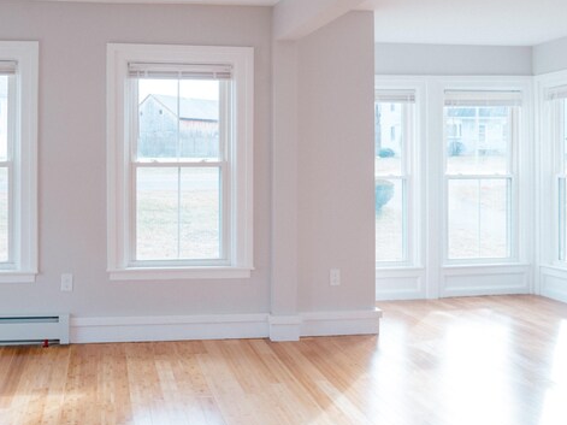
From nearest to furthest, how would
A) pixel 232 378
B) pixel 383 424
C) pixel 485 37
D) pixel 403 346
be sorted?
pixel 383 424 < pixel 232 378 < pixel 403 346 < pixel 485 37

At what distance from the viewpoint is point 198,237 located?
5.44 metres

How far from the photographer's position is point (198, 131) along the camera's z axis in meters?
5.40

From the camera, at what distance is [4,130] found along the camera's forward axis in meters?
5.15

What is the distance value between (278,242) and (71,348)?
1.59 meters

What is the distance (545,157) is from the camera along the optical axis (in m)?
7.22

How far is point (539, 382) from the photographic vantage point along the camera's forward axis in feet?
14.2

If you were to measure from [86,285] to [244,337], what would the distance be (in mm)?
1176

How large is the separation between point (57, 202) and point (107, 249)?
47cm

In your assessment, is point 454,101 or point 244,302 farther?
point 454,101

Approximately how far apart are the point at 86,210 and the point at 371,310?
217 centimetres

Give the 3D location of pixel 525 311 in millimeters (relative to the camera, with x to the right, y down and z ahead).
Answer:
(2062, 842, 6494)

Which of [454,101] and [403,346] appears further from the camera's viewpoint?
[454,101]

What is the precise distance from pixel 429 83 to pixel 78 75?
11.0 feet

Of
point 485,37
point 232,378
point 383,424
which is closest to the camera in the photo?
point 383,424

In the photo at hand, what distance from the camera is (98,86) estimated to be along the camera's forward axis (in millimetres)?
5185

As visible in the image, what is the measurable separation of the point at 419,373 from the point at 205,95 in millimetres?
2431

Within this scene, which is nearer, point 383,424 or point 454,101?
point 383,424

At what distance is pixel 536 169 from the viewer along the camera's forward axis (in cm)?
733

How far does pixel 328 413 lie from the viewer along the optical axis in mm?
3735

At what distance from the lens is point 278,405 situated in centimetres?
387

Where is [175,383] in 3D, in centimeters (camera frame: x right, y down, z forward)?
(-61, 97, 424)

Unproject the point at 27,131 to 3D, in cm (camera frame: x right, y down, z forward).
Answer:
(-175, -55, 509)
